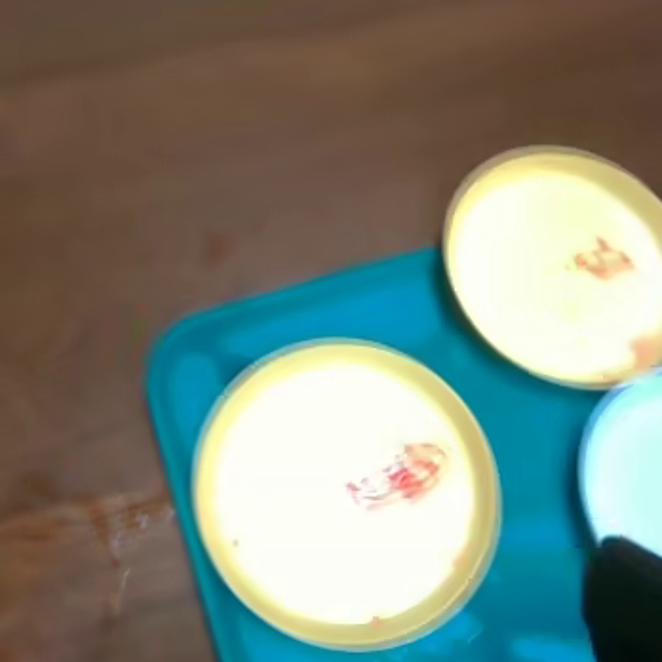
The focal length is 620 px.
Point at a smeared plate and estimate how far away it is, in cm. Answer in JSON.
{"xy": [341, 484], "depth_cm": 39.4}
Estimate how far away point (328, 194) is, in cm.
49.1
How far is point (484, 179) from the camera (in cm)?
45.6
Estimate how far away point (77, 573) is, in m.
0.37
